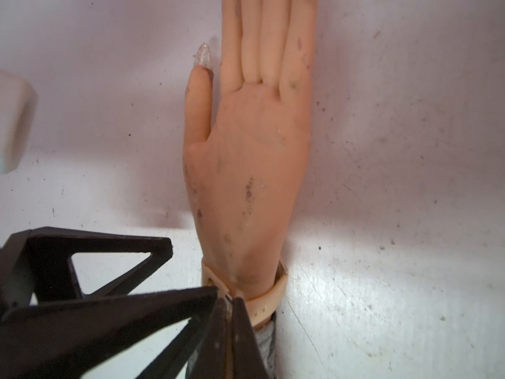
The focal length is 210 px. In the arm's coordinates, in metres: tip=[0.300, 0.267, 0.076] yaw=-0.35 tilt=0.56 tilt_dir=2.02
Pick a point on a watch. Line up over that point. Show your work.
Watch: at (269, 299)
Where the gripper would land: (254, 286)
Gap right in the picture ~ 0.006 m
Gap up in the picture ~ -0.011 m
Picture right, in the arm's axes = (cos(yaw), sin(yaw)) = (cos(-0.35), sin(-0.35)) = (0.939, -0.343)
Picture up, in the arm's axes = (-sin(yaw), cos(yaw)) = (0.343, 0.939)
Move = gap right * picture right + gap up * picture up = 0.006 * (0.939, -0.343) + (-0.011) * (0.343, 0.939) = (0.002, -0.012) m
Target = tip + move = (0.300, 0.267) + (0.002, -0.012) = (0.302, 0.255) m
Distance to move = sqrt(0.002**2 + (-0.012)**2) = 0.012 m
Already lined up (within 0.02 m)? 0.012 < 0.02, so yes
